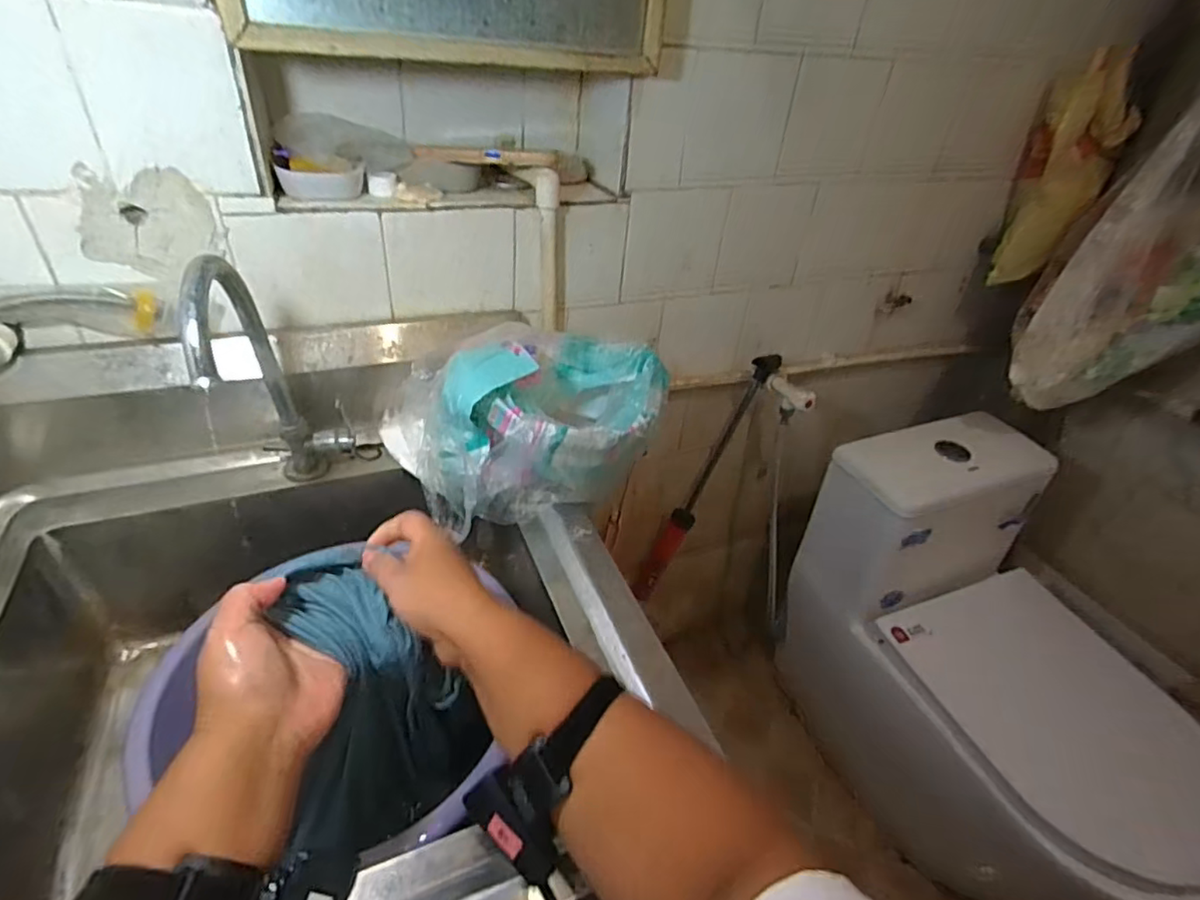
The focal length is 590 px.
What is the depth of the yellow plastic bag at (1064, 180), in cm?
96.2
